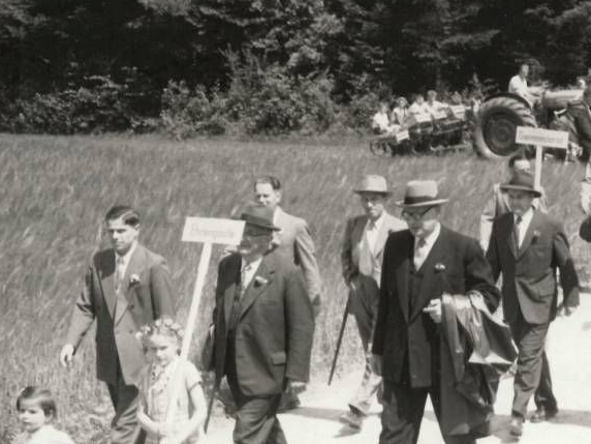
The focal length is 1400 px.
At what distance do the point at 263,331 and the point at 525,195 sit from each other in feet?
8.67

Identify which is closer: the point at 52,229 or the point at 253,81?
the point at 52,229

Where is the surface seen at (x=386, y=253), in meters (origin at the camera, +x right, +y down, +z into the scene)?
(0.56, 0.19, 8.58)

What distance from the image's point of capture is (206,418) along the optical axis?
325 inches

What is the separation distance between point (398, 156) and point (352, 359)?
15.4 metres

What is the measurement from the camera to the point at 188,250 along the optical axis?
15.0 meters

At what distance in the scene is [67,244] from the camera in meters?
15.5

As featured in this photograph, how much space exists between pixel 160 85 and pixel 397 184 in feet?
66.8

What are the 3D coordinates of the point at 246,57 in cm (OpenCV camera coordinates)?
(-136, -458, 3937)

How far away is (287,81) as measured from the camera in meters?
38.4

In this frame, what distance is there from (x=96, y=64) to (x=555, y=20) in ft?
45.8

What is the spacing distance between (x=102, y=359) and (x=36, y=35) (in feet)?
116

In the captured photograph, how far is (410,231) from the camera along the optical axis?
853 cm

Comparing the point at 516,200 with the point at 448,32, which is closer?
the point at 516,200

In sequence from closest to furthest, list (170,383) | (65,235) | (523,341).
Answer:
(170,383), (523,341), (65,235)

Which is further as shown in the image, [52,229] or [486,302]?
[52,229]

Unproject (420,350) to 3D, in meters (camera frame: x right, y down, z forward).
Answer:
(0.75, 0.77, 8.37)

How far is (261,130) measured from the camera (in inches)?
1518

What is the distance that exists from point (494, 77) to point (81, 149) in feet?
43.2

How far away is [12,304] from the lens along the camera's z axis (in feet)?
40.5

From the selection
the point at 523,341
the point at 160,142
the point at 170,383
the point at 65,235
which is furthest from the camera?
the point at 160,142

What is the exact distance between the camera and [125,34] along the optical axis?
41.4 m

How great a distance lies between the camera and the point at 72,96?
42.0 metres
